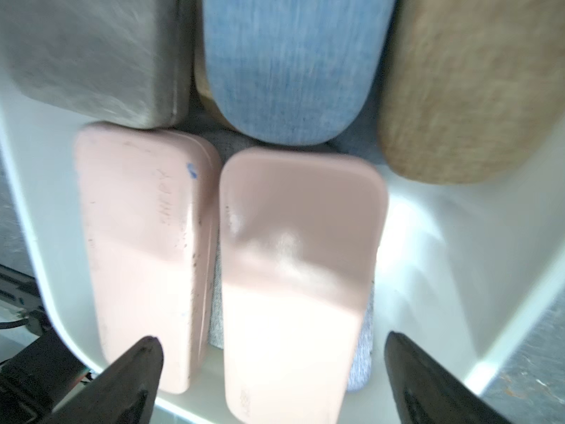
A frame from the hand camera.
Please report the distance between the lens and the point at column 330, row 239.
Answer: About 3.9 inches
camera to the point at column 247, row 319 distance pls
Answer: About 4.8 inches
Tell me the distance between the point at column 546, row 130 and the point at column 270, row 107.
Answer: About 3.8 inches
